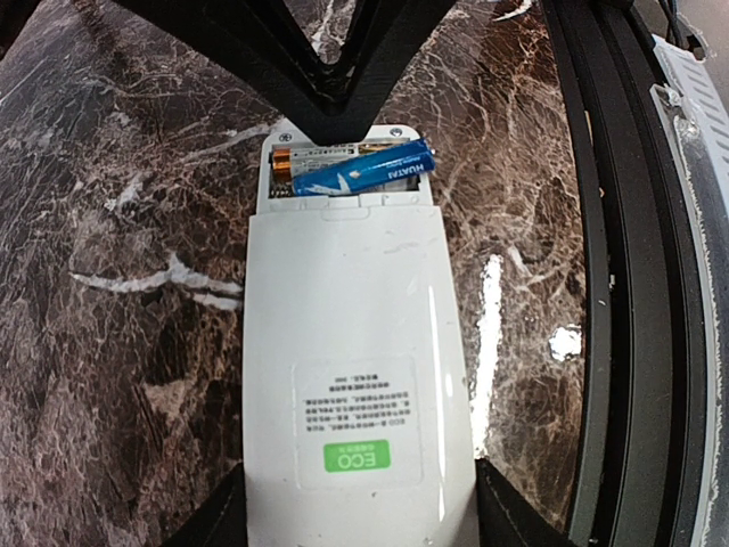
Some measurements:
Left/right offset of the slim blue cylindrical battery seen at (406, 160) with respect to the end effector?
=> Right: 0.5 inches
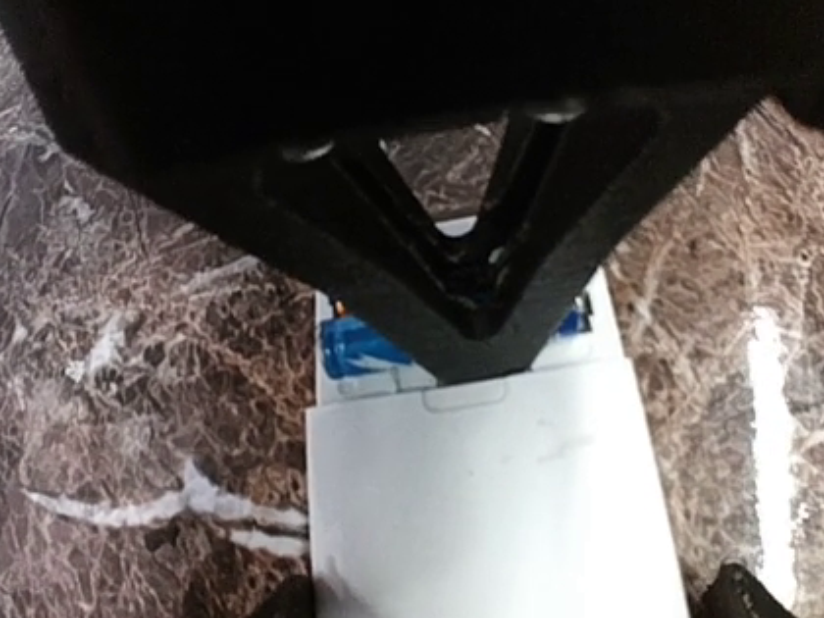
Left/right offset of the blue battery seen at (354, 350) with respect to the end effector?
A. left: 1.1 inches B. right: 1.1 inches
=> A. left: 1.1 inches
